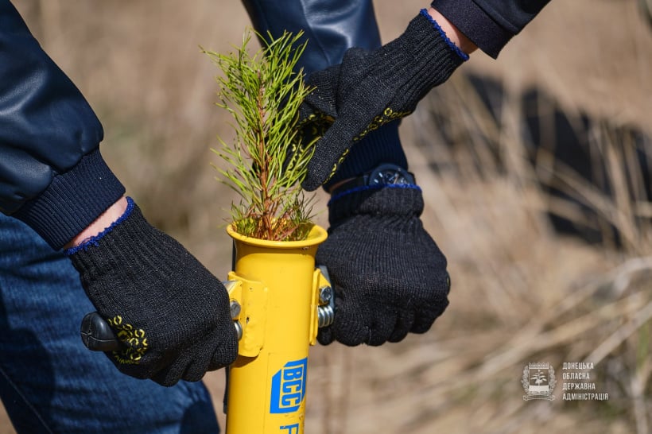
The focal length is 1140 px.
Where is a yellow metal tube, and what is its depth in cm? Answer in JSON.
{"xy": [273, 332], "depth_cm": 110.3}
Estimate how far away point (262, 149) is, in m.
1.137
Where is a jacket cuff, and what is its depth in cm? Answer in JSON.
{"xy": [72, 201], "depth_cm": 103.9}
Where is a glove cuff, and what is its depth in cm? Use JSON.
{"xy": [122, 245], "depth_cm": 106.2}
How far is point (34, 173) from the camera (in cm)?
101.9
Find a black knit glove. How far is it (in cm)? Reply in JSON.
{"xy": [157, 301], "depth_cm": 106.6}
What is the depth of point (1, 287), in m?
1.285
